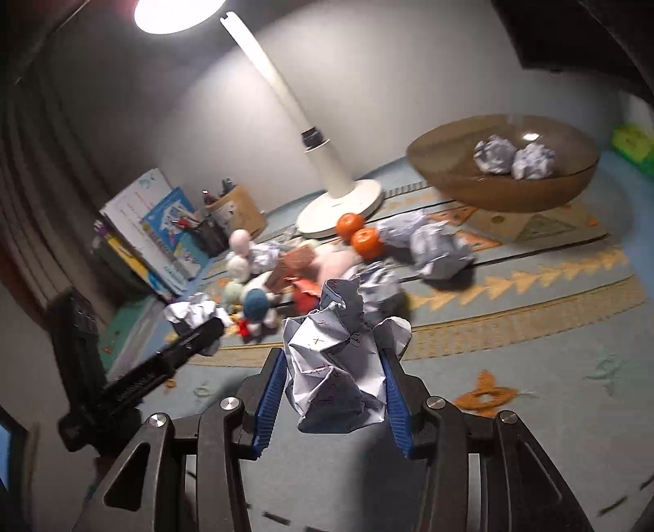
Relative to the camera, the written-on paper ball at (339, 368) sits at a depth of 9.1 cm.
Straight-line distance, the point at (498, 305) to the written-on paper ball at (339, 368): 16.2 cm.
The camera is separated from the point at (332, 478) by 14.5 cm.
